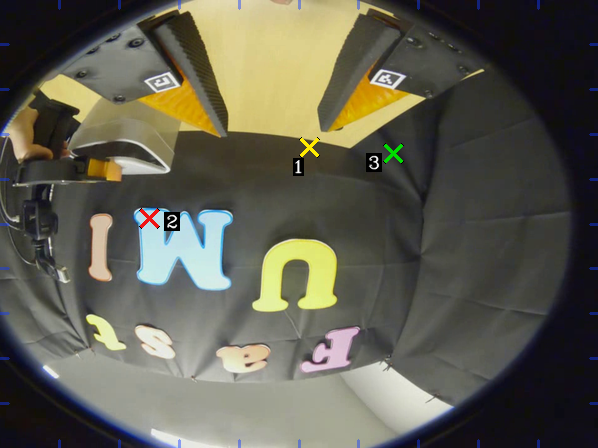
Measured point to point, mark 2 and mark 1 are 75 centimeters apart.
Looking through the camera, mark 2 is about 64 centimeters away.
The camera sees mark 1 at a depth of 79 centimeters.
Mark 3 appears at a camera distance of 88 centimeters.
